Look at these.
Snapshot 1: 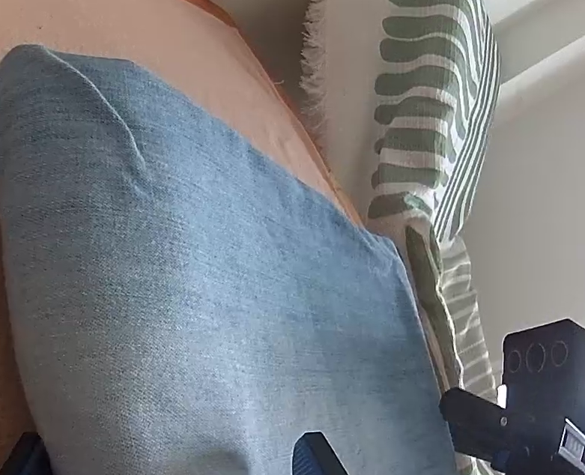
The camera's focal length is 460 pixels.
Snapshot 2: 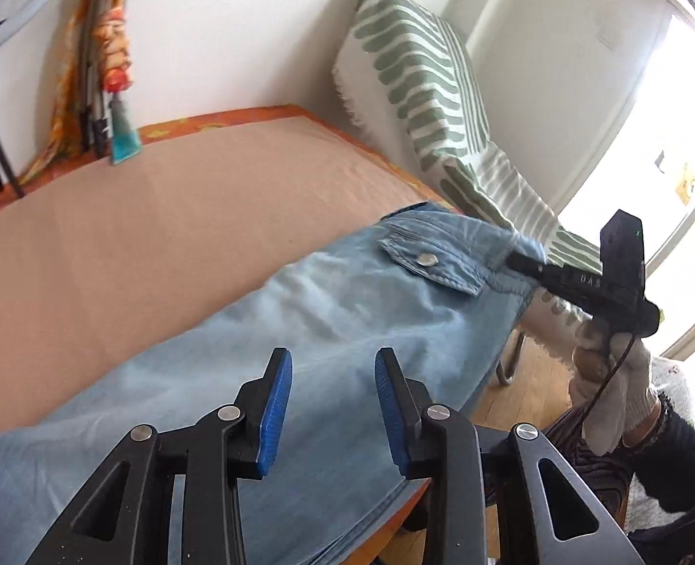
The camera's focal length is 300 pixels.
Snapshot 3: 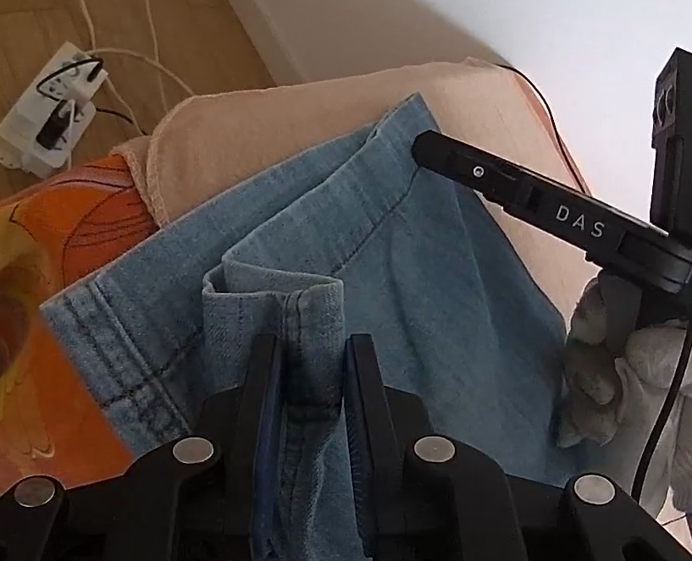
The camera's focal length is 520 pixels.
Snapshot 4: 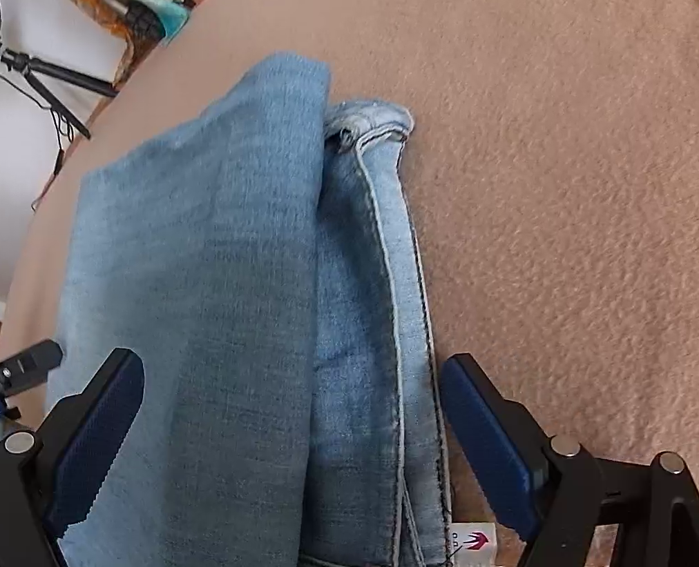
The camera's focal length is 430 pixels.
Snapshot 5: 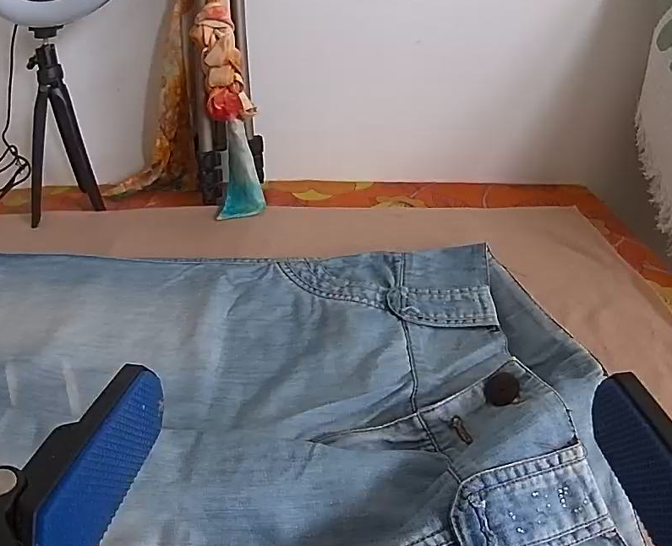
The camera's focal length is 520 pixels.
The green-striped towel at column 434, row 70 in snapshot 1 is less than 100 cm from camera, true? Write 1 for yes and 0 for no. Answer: 1
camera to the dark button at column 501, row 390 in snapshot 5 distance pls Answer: 31.5 cm
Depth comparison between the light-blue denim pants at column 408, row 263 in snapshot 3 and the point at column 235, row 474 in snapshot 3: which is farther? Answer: the light-blue denim pants at column 408, row 263 in snapshot 3
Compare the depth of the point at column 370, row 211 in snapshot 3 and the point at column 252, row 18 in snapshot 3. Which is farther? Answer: the point at column 252, row 18 in snapshot 3
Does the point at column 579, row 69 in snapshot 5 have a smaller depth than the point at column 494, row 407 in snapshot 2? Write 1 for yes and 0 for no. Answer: 1
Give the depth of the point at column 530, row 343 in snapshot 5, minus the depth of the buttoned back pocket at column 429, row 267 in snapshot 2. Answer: 9.9 cm
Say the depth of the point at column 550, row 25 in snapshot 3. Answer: 58.2 cm
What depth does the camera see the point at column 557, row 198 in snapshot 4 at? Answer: 11.9 cm
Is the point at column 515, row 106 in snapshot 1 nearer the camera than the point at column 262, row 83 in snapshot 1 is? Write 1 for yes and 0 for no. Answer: 0
